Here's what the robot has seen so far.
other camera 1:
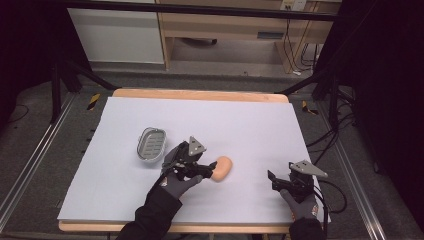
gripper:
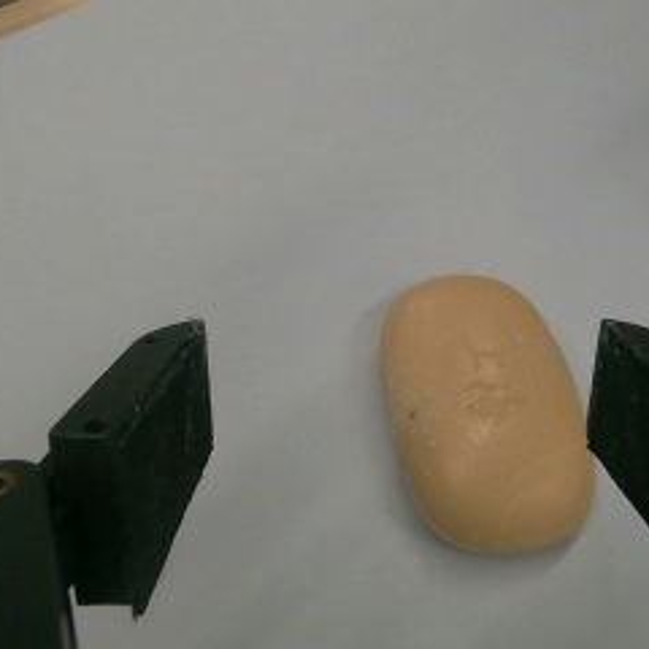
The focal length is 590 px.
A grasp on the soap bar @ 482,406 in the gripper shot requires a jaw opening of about 5.6 cm.
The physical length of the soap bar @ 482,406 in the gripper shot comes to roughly 8.8 cm.
